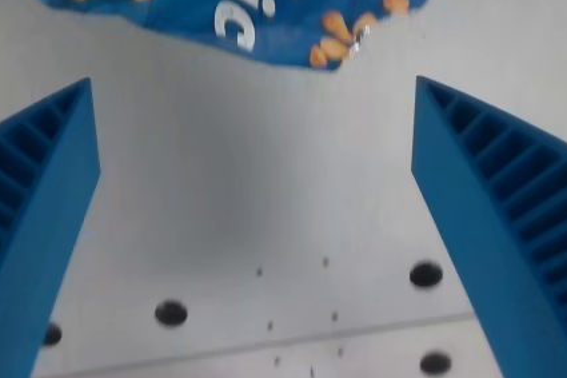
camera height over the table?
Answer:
36.2 centimetres
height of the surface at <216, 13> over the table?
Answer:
1.7 centimetres
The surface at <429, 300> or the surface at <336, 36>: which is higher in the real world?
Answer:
The surface at <336, 36>
